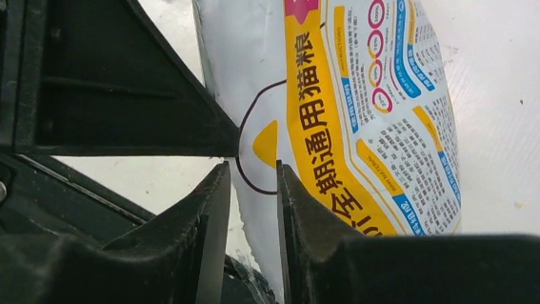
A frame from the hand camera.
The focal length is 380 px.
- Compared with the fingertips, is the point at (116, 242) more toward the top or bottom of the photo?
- bottom
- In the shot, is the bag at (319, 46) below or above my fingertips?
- above
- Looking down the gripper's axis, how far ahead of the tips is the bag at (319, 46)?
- 2.6 in
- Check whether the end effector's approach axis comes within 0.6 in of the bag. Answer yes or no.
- no
